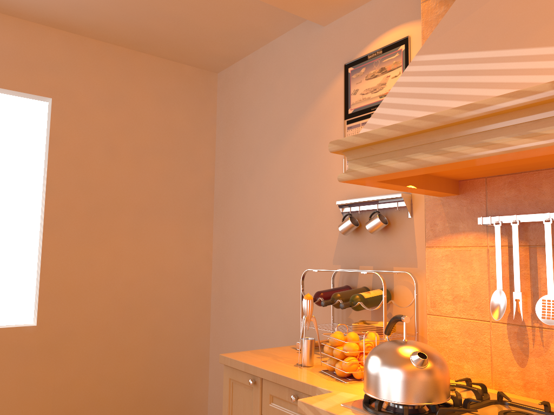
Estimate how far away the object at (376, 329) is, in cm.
201.3
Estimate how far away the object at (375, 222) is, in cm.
219.1
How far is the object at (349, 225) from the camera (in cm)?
233.3
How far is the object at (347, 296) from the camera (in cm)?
216.6
